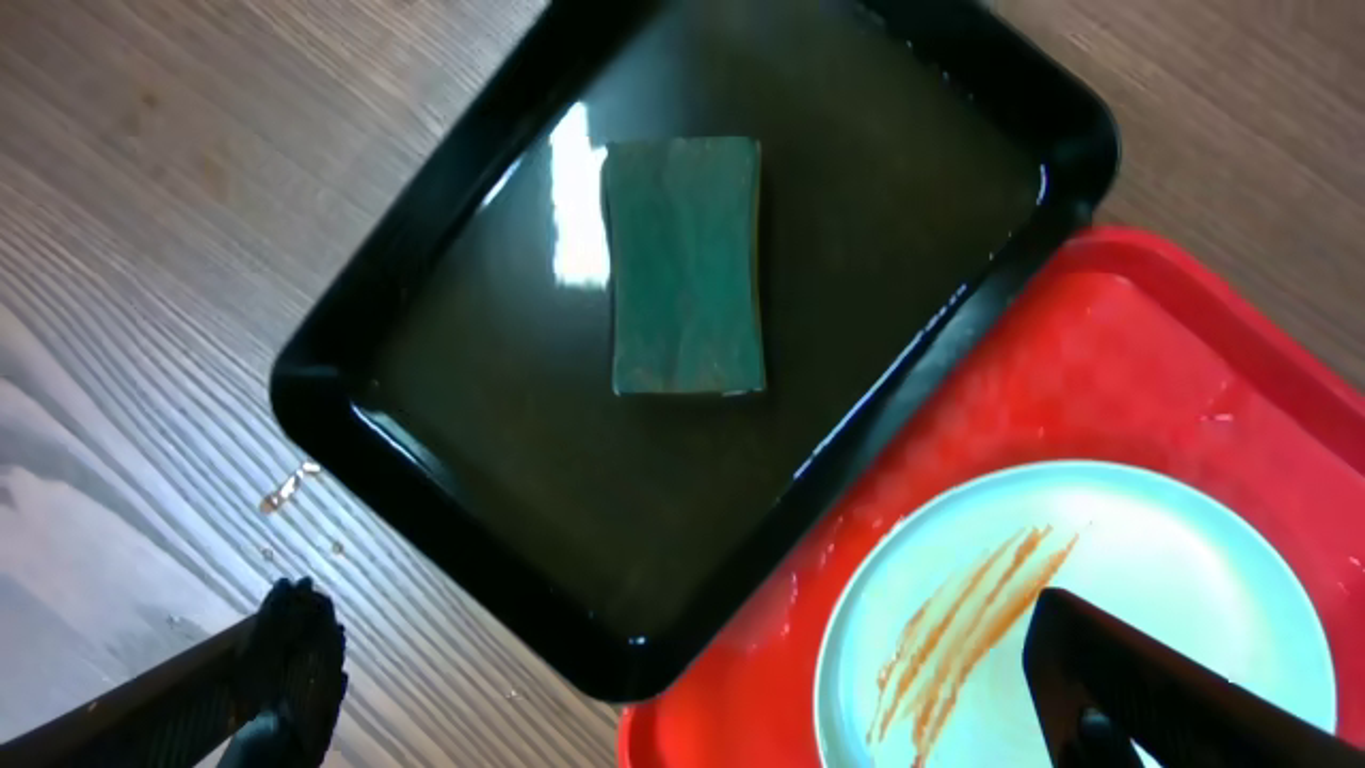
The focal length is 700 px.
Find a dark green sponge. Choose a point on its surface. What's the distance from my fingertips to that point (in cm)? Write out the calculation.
Where the fingertips would meet: pixel (677, 631), depth ~ 9.5 cm
Dark green sponge: pixel (679, 182), depth ~ 25.1 cm
Ahead = object depth - fingertip depth = 25.1 - 9.5 = 15.6 cm
Right of the fingertips ~ -0.1 cm
Down from the fingertips ~ -10.7 cm
Total distance = sqrt(ahead**2 + right**2 + down**2) = sqrt(15.6**2 + (-0.1)**2 + (-10.7)**2) = 18.9 cm
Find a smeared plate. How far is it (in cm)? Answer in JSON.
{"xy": [1148, 547], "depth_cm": 26.7}
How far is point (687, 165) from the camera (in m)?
0.250
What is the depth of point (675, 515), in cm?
28.2
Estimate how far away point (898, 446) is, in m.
0.275
